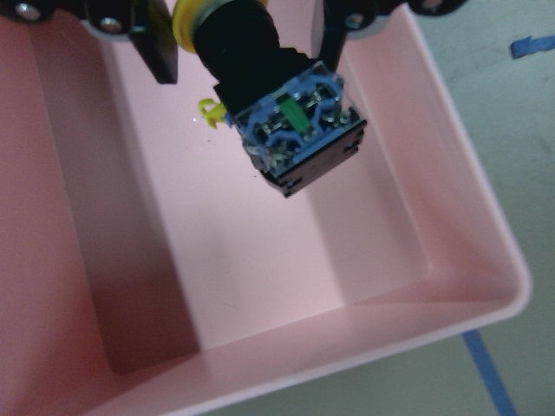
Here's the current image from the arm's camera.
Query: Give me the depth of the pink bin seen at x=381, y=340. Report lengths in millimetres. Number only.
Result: 160
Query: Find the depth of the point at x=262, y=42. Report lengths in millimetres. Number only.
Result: 128
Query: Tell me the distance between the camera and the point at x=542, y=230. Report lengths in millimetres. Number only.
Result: 248
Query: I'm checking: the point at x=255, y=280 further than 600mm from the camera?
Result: No
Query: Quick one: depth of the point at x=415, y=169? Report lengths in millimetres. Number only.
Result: 225
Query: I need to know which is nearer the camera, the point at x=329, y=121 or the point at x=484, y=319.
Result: point at x=329, y=121
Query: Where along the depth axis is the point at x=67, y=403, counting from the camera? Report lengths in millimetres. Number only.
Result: 212
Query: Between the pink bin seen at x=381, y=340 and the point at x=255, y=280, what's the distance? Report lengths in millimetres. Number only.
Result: 117
